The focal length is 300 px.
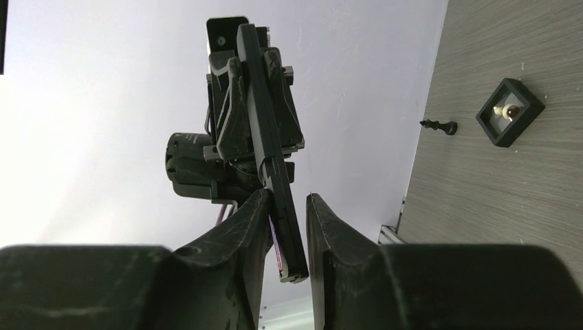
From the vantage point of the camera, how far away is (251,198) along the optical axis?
0.439 feet

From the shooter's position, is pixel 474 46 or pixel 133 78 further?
pixel 133 78

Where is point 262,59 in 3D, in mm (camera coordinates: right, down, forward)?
(-17, -60, 166)

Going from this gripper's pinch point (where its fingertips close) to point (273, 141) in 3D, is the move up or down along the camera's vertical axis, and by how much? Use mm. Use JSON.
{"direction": "up", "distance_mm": 29}

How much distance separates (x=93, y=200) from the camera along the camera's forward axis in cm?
70.2

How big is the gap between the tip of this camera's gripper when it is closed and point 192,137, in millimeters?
203

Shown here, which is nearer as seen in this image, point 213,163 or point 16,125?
point 213,163

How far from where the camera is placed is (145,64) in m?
0.665

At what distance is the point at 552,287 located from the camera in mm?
32

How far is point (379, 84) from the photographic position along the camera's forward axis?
71.3 centimetres

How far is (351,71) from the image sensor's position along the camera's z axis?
0.703m

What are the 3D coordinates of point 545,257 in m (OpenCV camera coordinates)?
(0.029, 0.011, 0.034)

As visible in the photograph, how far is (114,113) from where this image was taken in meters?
0.676

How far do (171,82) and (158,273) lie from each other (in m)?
0.720

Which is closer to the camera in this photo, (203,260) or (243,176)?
(203,260)

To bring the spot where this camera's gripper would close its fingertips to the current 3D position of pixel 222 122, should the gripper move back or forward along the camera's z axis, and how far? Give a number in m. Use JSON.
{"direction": "forward", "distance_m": 0.068}

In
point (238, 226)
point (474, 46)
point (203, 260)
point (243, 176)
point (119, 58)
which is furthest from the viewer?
point (119, 58)

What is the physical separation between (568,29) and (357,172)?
46.3 centimetres

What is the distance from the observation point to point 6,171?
67.7cm

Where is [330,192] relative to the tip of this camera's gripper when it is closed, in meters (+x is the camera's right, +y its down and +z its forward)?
(0.096, 0.048, 0.593)

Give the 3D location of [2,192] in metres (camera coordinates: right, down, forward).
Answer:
(-0.675, 0.062, 0.684)

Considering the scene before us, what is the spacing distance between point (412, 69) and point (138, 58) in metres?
0.637

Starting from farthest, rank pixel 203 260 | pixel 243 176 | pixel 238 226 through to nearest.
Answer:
pixel 243 176
pixel 238 226
pixel 203 260

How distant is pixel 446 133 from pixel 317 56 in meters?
0.335

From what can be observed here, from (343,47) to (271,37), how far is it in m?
0.169

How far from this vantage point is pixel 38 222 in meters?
0.700

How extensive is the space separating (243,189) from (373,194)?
1.617 feet
